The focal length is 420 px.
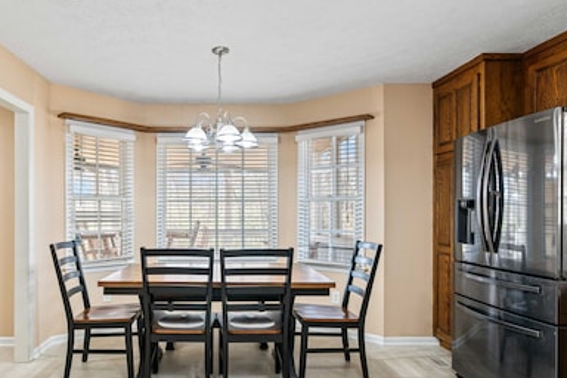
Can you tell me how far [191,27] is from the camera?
2.80 metres

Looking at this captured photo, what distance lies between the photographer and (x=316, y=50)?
3.38 meters

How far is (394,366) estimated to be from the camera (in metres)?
3.53

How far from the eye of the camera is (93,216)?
4152mm

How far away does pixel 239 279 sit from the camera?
2.90 m

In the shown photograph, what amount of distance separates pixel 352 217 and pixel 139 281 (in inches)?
95.5

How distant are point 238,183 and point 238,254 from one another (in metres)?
2.26

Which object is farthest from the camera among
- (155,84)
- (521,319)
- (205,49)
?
(155,84)

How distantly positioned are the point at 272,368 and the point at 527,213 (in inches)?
81.6

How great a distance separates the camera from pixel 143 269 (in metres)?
2.54

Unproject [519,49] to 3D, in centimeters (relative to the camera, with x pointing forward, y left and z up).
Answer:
(356, -173, 104)

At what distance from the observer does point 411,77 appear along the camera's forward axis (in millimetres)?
4124

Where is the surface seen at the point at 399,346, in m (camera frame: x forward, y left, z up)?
(4.10, -1.06, -1.49)

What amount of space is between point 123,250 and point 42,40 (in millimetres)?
2291

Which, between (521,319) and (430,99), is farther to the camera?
(430,99)

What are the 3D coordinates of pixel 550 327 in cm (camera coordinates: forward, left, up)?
(253, -144, -77)

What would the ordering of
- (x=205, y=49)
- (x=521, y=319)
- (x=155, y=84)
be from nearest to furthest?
(x=521, y=319) < (x=205, y=49) < (x=155, y=84)

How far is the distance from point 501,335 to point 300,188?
2459 millimetres

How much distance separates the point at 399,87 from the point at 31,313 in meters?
3.90

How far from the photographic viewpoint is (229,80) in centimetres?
398

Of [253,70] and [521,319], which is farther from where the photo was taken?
[253,70]

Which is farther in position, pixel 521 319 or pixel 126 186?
pixel 126 186

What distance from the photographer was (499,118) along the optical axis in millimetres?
3608
